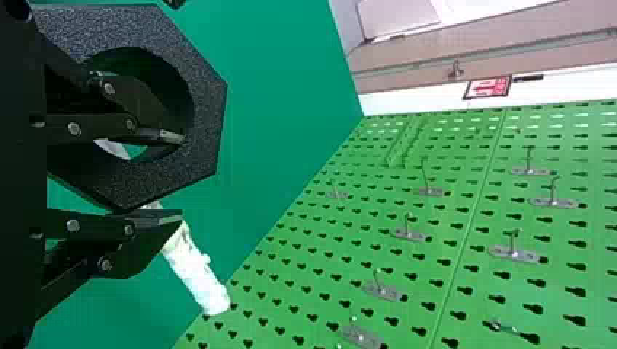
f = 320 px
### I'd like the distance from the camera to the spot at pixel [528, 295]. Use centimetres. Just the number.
50.7

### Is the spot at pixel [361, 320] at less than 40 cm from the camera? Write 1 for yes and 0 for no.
0

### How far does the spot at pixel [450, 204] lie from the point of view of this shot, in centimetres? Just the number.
72.7

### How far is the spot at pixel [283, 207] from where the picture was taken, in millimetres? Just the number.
933

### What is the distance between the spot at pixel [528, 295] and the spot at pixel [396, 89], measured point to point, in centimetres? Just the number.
146.1

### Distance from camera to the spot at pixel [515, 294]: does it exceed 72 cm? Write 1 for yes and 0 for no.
0

